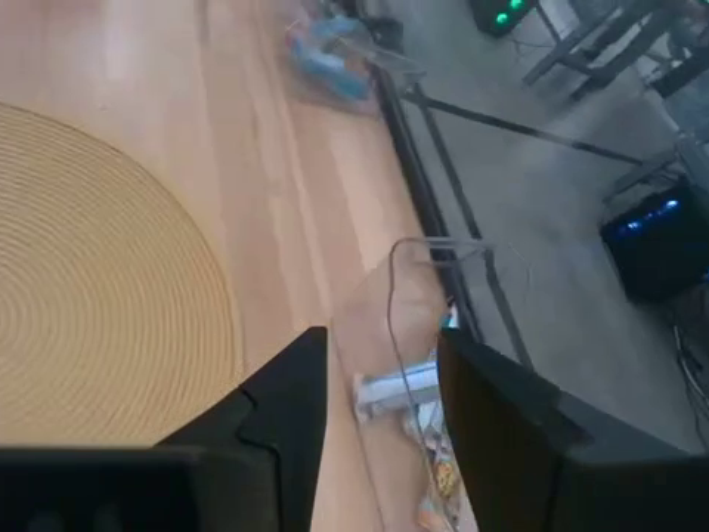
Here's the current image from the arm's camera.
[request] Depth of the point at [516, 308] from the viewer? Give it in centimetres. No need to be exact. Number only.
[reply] 203
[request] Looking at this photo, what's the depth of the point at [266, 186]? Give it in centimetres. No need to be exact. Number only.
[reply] 47
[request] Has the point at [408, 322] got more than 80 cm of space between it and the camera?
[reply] no
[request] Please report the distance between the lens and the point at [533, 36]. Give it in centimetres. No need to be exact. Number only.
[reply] 337
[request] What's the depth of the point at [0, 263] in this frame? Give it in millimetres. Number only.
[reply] 306
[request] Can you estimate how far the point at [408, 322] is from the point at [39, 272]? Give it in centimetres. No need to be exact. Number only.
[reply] 33
